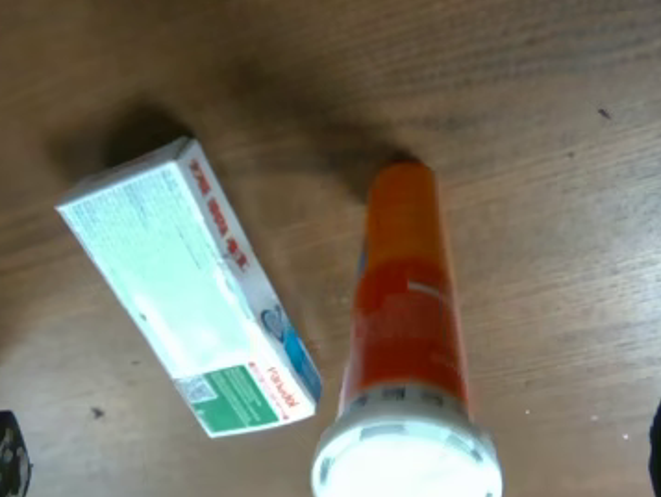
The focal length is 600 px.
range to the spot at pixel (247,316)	9.0 inches
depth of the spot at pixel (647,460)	10.9 inches
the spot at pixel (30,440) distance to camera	12.6 inches
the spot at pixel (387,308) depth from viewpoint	5.5 inches
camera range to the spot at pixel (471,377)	10.5 inches
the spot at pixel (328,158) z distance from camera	8.9 inches
